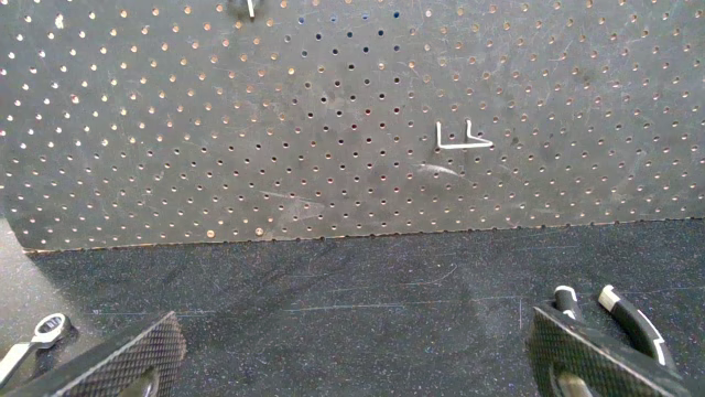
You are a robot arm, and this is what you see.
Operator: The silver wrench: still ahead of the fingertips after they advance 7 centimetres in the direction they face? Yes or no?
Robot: Yes
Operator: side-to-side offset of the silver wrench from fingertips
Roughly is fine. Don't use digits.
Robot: Left twenty-four centimetres
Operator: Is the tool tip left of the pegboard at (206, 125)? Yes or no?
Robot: No
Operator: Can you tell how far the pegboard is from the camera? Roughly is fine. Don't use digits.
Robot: Thirty-two centimetres
